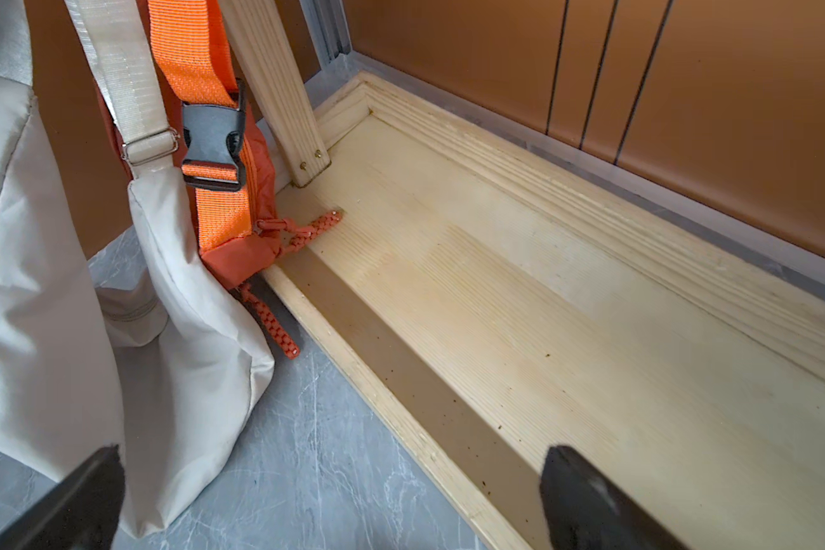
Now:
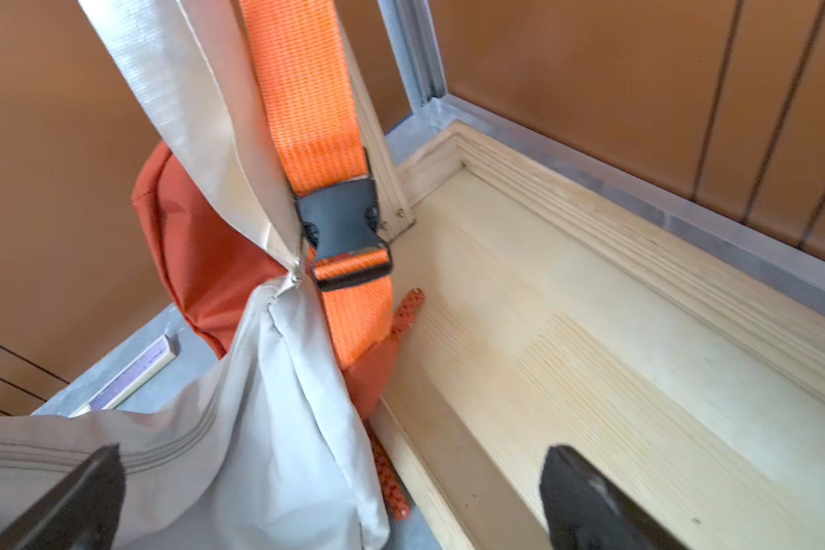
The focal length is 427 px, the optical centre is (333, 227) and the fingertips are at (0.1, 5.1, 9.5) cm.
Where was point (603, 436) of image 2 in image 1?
[486, 310]
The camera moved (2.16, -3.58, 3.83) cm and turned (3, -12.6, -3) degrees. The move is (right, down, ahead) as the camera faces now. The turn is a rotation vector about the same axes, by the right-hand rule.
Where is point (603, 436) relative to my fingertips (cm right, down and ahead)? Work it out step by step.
In image 1: (486, 310)
Lens distortion: small, but non-square pixels can throw off triangulation
Estimated depth ~ 27.4 cm
Right of the camera ~ 17.4 cm
Down from the camera ~ 12.6 cm
From the fingertips = (right, down, depth) - fingertips = (17.4, 12.6, 27.4) - (0.1, 5.1, 9.5) = (17.3, 7.5, 17.9) cm
Between the fingers? no
